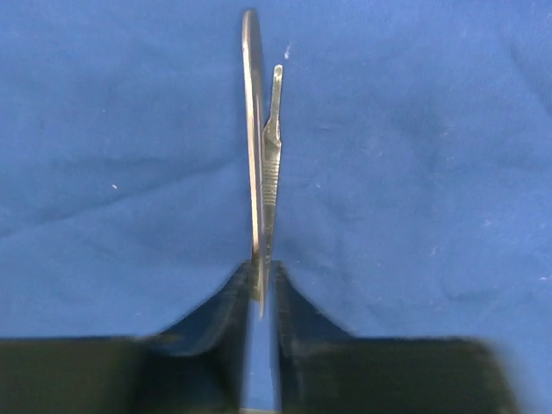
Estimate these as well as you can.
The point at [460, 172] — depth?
Its depth is about 16.5 centimeters.
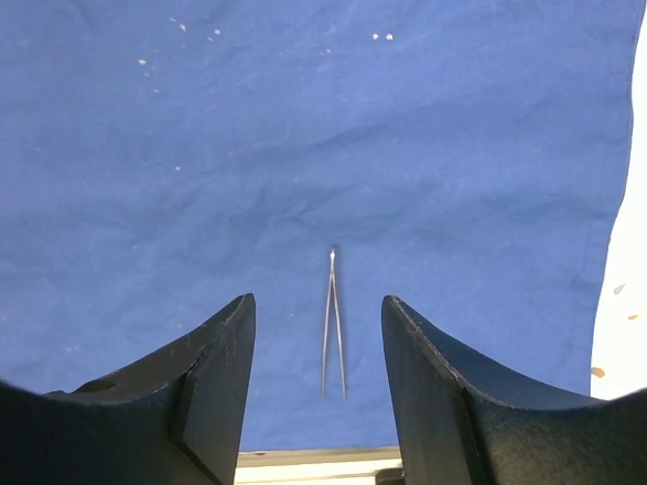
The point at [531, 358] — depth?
Its depth is about 32.8 centimeters.
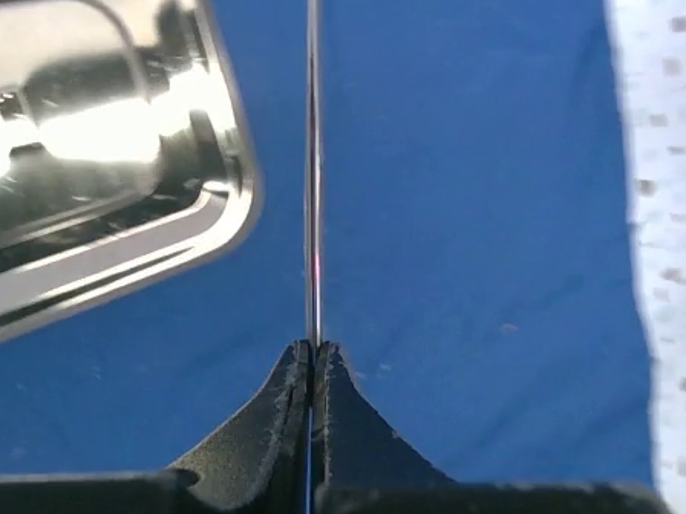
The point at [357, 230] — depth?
Its depth is about 33.1 centimeters.
